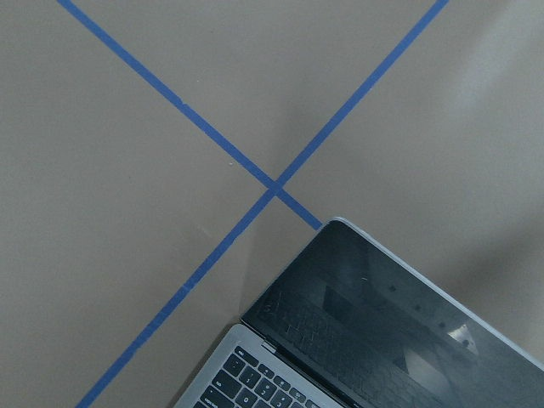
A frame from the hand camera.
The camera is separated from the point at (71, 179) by 416 mm.
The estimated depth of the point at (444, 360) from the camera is 397 mm.
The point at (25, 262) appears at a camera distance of 408 mm.
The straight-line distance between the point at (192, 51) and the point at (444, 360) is 417 mm.
